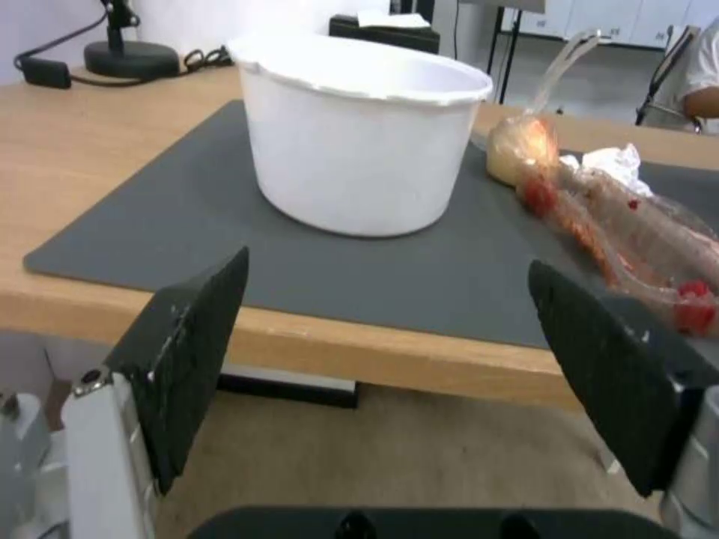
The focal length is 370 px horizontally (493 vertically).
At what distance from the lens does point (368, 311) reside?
24.4 cm

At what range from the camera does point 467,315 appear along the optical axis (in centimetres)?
24.8

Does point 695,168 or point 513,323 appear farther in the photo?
point 695,168

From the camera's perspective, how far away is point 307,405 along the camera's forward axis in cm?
119.0

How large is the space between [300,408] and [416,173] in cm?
100.9

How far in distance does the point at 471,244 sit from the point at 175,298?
27.0cm

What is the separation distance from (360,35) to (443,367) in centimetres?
52.9

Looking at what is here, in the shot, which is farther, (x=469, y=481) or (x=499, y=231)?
(x=469, y=481)

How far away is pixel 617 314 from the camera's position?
90mm

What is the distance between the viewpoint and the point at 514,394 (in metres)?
0.23

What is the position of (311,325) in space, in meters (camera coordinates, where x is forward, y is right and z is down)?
(0.231, -0.030, 0.026)

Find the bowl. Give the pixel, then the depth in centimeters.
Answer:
(359, 150), 25.9 centimeters

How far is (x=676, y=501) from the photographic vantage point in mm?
76

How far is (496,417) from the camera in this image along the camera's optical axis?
1.22 metres

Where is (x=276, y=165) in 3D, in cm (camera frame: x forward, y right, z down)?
(28.3, -6.4, -6.1)

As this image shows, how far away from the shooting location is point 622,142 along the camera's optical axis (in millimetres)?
664

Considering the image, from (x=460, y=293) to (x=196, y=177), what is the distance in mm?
259

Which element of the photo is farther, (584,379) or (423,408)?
(423,408)
